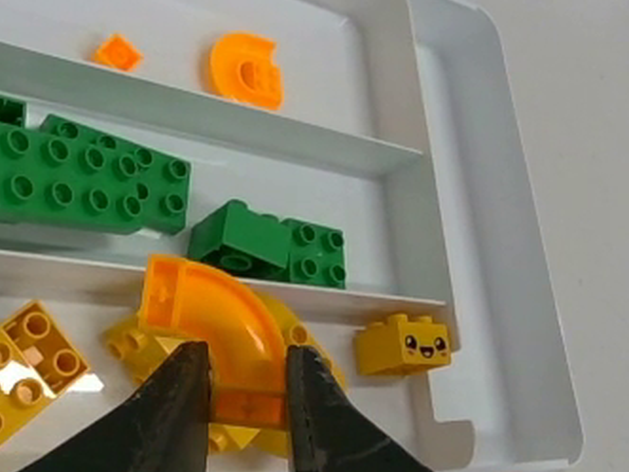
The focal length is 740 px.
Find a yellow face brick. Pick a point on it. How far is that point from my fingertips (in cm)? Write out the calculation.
Where the fingertips would meet: pixel (259, 361), depth ≈ 14.9 cm
Yellow face brick: pixel (400, 345), depth ≈ 33.2 cm
Forward = object depth − fingertip depth = 33.2 − 14.9 = 18.3 cm
Right of the fingertips ≈ 5.6 cm
Down from the fingertips ≈ 1.3 cm
Distance = √(forward² + right² + down²) = √(18.3² + 5.6² + 1.3²) = 19.2 cm
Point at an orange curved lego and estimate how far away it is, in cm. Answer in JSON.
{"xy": [243, 74], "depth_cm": 36.2}
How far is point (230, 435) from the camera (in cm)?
27.0
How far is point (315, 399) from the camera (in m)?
0.111
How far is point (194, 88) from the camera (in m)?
0.347
